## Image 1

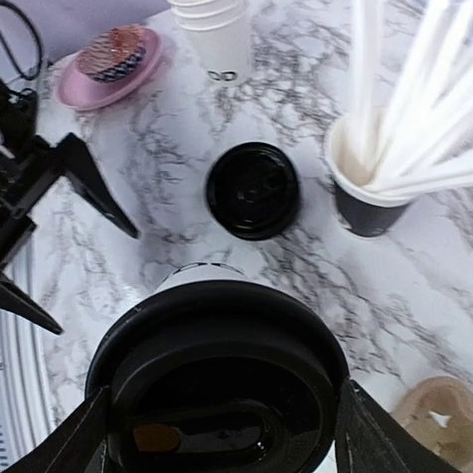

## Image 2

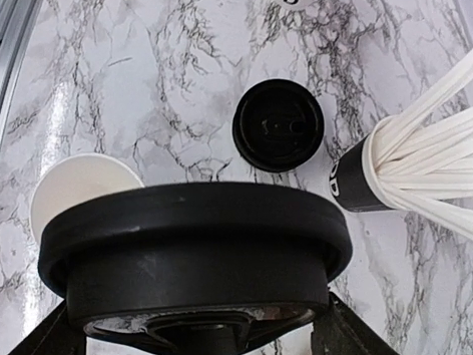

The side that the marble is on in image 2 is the left.
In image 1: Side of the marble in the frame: right.
